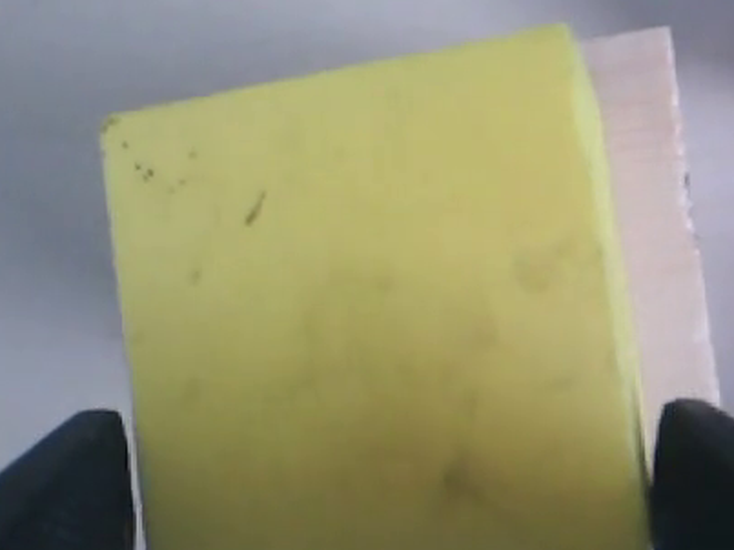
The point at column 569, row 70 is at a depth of 10 cm.
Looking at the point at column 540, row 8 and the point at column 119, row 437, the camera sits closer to the point at column 119, row 437.
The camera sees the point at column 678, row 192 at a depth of 15 cm.
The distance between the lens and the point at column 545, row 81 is 10 cm.
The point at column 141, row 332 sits 11 cm from the camera.
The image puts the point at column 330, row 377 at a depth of 10 cm.
